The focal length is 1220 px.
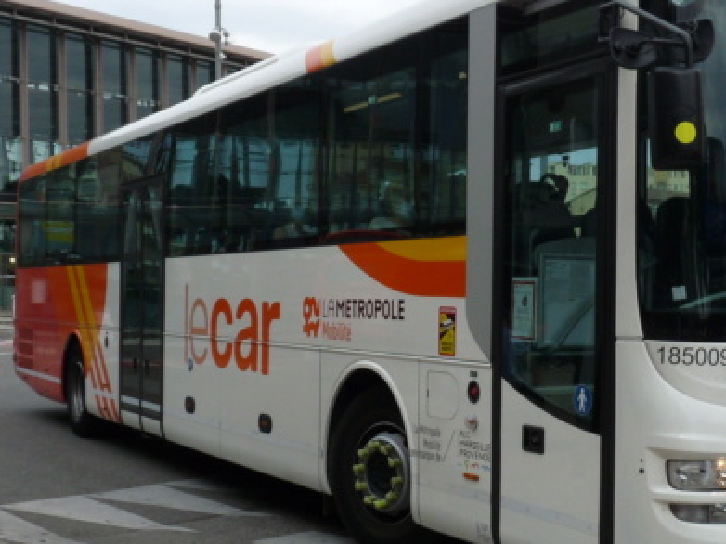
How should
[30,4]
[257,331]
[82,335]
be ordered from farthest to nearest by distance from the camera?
[30,4] > [82,335] > [257,331]

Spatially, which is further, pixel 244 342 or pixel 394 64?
pixel 244 342

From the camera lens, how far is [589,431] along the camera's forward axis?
530 cm

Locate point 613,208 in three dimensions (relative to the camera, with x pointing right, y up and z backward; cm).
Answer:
(107, 27, -516)

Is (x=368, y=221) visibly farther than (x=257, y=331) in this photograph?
No

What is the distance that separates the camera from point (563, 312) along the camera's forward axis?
5.51 meters

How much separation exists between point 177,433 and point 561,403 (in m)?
5.57

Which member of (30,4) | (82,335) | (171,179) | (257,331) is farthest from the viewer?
(30,4)

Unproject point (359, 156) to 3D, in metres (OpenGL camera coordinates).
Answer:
(-0.02, 0.69, -7.46)

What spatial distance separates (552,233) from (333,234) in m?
2.40

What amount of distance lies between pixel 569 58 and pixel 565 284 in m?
1.05

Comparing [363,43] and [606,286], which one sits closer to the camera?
[606,286]

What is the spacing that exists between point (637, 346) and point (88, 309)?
8.81 m

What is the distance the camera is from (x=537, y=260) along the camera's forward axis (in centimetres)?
571

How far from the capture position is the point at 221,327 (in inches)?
374

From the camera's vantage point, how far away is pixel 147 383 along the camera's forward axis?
36.4 ft

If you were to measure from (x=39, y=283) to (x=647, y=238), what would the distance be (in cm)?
1103

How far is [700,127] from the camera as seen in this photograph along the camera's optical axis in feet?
16.1

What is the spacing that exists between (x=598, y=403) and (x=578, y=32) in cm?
170

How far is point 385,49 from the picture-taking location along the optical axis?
7249mm

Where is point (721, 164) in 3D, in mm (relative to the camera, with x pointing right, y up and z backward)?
(1507, 457, -5027)

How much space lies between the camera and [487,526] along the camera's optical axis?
602 centimetres

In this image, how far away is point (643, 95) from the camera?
509 cm
